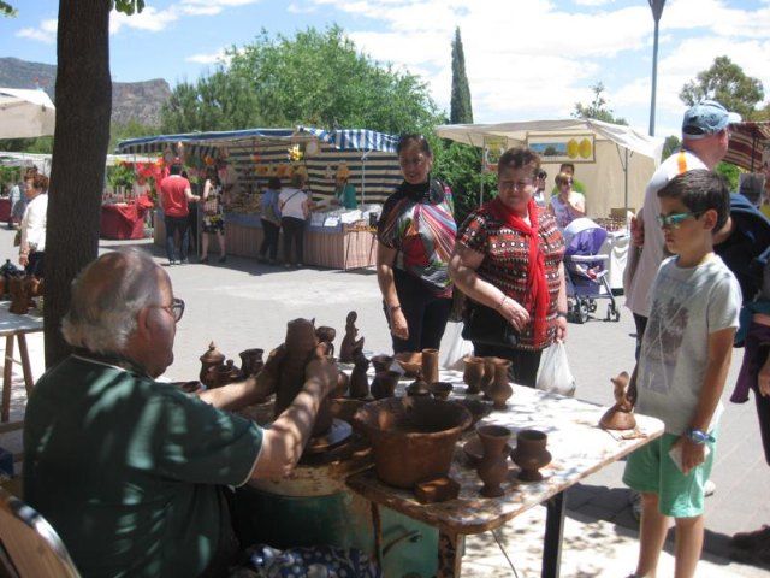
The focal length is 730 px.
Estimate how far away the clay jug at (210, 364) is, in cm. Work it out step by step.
Edge pixels: (217, 346), (203, 385)
Physical size ≈ 15.9 cm
Size in the image = √((217 − 203)² + (385 − 346)²) = 41 px
Depth = focal length × physical size / size in the image = 730 × 15.9 / 41 = 283.1 cm
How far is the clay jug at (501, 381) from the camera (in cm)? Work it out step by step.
Edge pixels: (506, 360), (496, 409)
Physical size ≈ 17.4 cm
Size in the image = √((506 − 496)² + (409 − 360)²) = 50 px
Depth = focal length × physical size / size in the image = 730 × 17.4 / 50 = 254.0 cm
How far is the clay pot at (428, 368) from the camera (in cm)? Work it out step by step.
Edge pixels: (429, 348), (429, 383)
Physical size ≈ 13.6 cm
Size in the image = 383 − 348 = 35 px
Depth = focal length × physical size / size in the image = 730 × 13.6 / 35 = 283.7 cm
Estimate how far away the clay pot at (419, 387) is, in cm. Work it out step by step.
Edge pixels: (406, 389), (429, 389)
Physical size ≈ 7.7 cm
Size in the image = 429 − 406 = 23 px
Depth = focal length × physical size / size in the image = 730 × 7.7 / 23 = 244.4 cm
